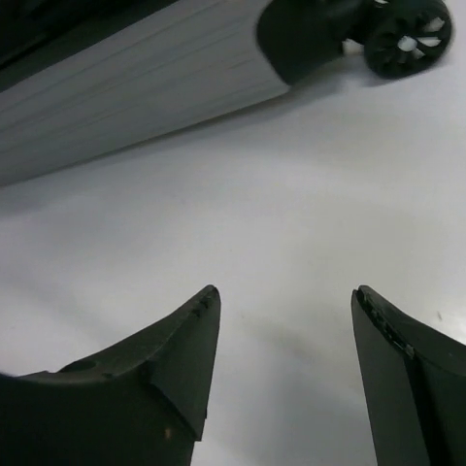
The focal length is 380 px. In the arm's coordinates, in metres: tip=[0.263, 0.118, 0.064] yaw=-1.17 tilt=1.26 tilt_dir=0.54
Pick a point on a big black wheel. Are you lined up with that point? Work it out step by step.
Big black wheel: pixel (410, 38)
Spot straight below the gripper: (342, 323)
Offset right in the image ~ 0.061 m
Offset up in the image ~ 0.158 m
Image right, in the arm's axes = (cos(yaw), sin(yaw)) = (cos(-1.17), sin(-1.17)) = (0.390, -0.921)
Image up, in the arm's axes = (-sin(yaw), cos(yaw)) = (0.921, 0.390)
Move = offset right * image right + offset up * image up = 0.061 * (0.390, -0.921) + 0.158 * (0.921, 0.390) = (0.169, 0.005) m
Target = tip + move = (0.263, 0.118) + (0.169, 0.005) = (0.432, 0.123) m
Distance to move = sqrt(0.169**2 + 0.005**2) = 0.169 m
Lined up (within 0.02 m)? 0.169 >= 0.02, so no
